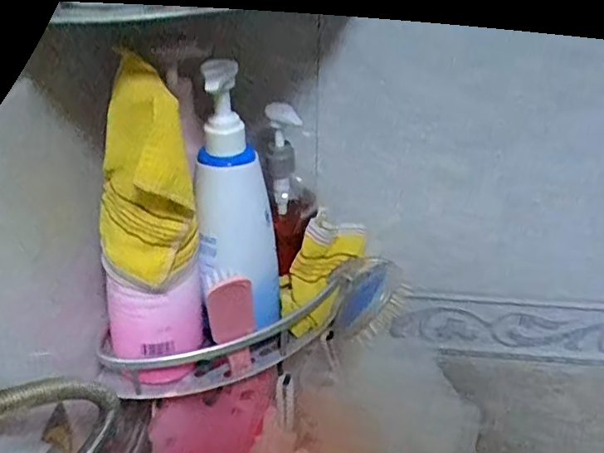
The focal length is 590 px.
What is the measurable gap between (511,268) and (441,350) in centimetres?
13.5

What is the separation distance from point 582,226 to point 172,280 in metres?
0.352

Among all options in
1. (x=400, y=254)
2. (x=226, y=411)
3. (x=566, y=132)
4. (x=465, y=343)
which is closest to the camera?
(x=566, y=132)

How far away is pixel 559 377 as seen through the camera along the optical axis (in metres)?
0.634

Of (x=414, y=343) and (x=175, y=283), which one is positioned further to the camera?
(x=414, y=343)

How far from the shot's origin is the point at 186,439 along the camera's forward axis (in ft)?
1.623

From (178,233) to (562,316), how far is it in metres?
0.396

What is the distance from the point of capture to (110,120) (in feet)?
1.272

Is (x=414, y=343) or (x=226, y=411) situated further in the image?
(x=414, y=343)

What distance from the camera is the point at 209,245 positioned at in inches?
17.60

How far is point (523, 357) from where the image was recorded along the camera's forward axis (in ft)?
2.056

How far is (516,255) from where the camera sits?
0.540 meters

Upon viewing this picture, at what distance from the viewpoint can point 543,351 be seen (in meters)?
0.619

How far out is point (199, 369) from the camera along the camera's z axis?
1.561 feet

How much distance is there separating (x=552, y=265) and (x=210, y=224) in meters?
0.320

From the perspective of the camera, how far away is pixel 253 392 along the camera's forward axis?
19.74 inches

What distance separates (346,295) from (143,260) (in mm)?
183

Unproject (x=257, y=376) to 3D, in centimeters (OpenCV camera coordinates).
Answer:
(-3.8, 12.8, 50.4)

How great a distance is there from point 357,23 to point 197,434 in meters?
0.352

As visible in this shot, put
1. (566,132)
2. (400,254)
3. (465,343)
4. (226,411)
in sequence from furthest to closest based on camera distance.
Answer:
(465,343) > (400,254) > (226,411) > (566,132)

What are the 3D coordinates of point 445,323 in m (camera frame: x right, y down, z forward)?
(0.149, 0.101, 0.612)

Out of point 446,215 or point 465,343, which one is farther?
point 465,343

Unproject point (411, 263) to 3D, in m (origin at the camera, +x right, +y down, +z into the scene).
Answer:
(0.105, 0.035, 0.562)
